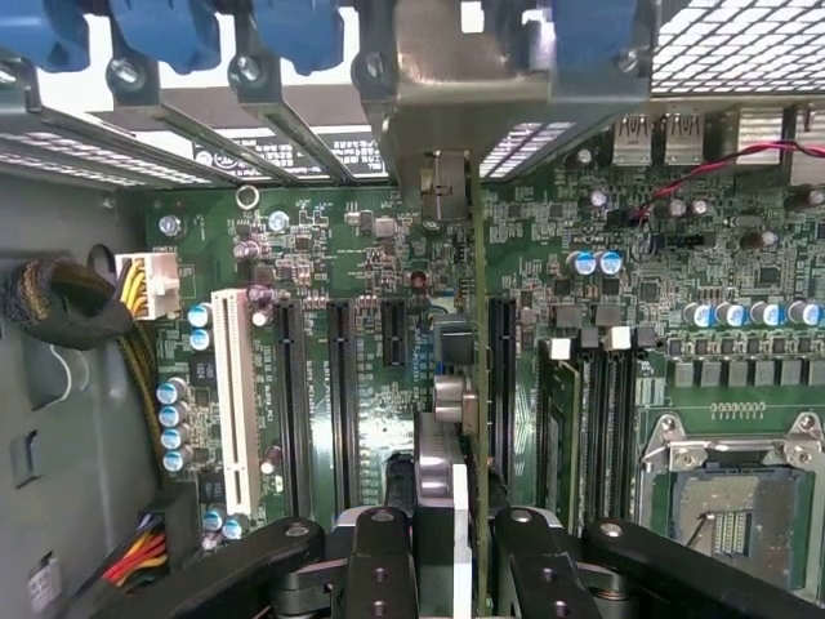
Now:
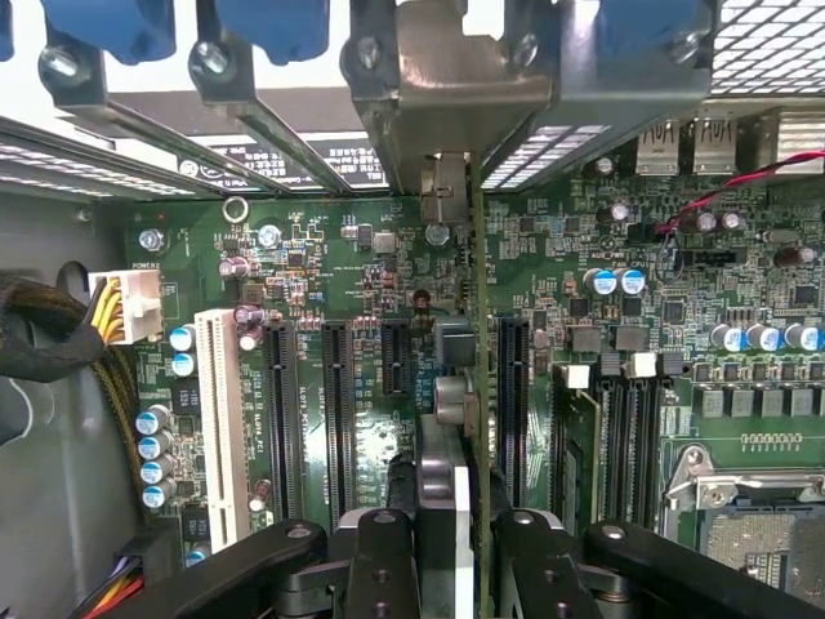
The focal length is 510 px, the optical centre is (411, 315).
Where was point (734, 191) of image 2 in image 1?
[703, 180]
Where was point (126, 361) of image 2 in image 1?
[147, 337]
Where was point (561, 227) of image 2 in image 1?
[546, 213]
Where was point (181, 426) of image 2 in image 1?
[197, 397]
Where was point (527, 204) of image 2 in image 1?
[515, 192]
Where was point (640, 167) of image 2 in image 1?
[616, 157]
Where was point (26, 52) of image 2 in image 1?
[98, 63]
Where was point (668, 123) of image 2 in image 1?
[642, 117]
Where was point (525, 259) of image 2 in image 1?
[513, 243]
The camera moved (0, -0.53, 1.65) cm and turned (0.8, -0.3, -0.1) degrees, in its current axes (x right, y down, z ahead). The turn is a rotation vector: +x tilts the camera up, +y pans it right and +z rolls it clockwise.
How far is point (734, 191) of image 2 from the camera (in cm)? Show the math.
Same point in image 1: (703, 180)
Lens distortion: small
Without the rotation = (703, 180) rotated by (-0.8, 0.3, 0.1) degrees = (706, 188)
Shift in x = 706 - 734 = -28 px
Pixels from centre = 706 - 411 = 295 px
Depth = (focal length * move right - pixels from centre * move ahead) / shift = (510 * 0 - 295 * 1.65) / (-28) = (0 - 486.75) / (-28) = -486.75 / (-28) = 17.4 cm
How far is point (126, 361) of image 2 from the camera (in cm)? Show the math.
Same point in image 1: (147, 337)
Lens distortion: small
Without the rotation = (147, 337) rotated by (-0.8, 0.3, 0.1) degrees = (150, 344)
Shift in x = 150 - 126 = 24 px
Pixels from centre = 150 - 411 = -261 px
Depth = (focal length * move right - pixels from centre * move ahead) / shift = (510 * 0 - (-261) * 1.65) / 24 = (0 - (-430.65)) / 24 = 430.65 / 24 = 17.9 cm
